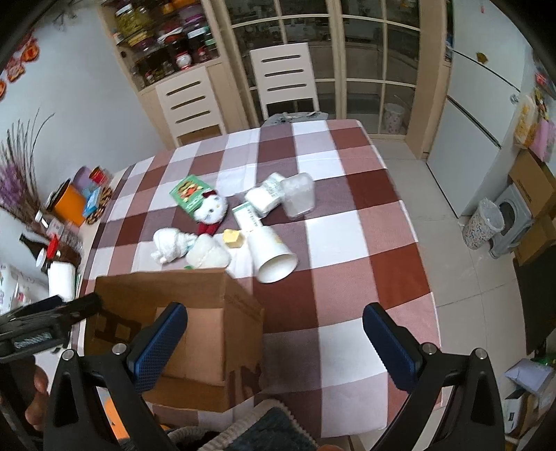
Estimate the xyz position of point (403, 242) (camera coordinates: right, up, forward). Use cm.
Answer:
(22.9, -0.9, 32.6)

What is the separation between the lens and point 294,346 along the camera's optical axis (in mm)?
289

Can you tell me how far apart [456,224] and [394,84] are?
107.5 cm

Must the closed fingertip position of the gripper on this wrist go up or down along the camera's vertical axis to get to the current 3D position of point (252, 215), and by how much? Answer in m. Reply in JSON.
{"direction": "up", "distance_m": 0.078}

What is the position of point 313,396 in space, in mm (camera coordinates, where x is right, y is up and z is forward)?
(59, -228, 242)

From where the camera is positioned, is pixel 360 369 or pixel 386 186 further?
pixel 386 186

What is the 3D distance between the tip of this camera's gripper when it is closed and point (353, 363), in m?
0.22

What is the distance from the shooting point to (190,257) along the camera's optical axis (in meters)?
0.36

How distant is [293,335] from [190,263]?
0.705 feet

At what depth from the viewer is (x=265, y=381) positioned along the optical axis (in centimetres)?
27.0

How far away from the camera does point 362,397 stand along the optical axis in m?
0.22

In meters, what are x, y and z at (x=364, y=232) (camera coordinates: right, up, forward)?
(0.162, 0.010, 0.357)

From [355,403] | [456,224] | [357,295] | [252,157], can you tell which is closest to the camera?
[355,403]

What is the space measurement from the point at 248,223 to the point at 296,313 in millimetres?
177

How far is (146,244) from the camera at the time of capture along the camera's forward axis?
1.418ft

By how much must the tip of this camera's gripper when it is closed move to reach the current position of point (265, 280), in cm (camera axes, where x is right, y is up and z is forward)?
(-1.3, -3.3, 21.9)

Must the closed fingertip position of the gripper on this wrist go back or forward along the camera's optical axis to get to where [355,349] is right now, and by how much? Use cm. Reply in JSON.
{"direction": "forward", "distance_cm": 13.5}

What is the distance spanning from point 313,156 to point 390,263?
30.4cm

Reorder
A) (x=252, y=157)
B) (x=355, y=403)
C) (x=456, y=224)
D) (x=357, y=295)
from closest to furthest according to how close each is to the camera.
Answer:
(x=355, y=403), (x=357, y=295), (x=252, y=157), (x=456, y=224)

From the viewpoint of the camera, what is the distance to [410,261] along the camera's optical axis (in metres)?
0.31

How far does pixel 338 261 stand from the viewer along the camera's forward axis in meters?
0.34

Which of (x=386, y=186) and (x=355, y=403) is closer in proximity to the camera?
(x=355, y=403)

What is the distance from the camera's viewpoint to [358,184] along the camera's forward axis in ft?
1.35

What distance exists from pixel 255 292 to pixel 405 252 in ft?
0.87

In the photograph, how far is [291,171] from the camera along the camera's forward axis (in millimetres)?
472

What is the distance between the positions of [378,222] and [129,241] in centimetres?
56.3

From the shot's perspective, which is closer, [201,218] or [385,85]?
[201,218]
